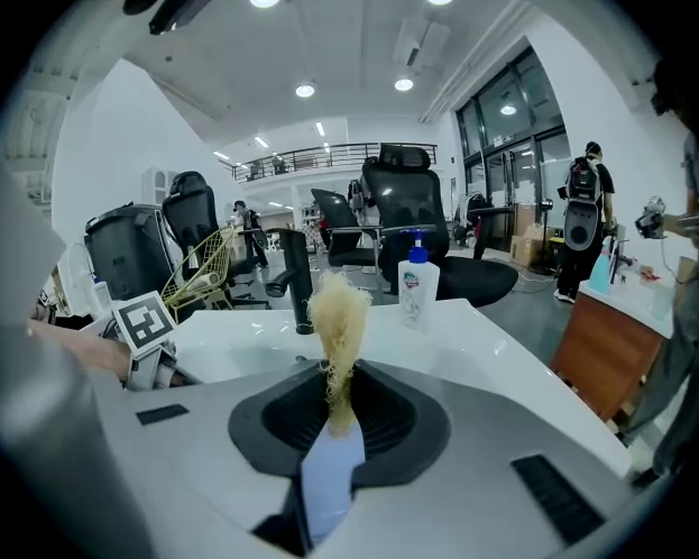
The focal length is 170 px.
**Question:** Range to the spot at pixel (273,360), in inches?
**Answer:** 9.5 in

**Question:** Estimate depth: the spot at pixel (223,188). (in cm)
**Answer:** 289.9 cm

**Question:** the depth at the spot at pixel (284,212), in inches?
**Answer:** 210.4 in

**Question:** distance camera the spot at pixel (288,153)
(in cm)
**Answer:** 465.5 cm

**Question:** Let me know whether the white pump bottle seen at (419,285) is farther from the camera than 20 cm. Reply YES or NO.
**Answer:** YES

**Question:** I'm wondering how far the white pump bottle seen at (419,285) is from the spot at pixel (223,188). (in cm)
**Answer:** 435.8 cm

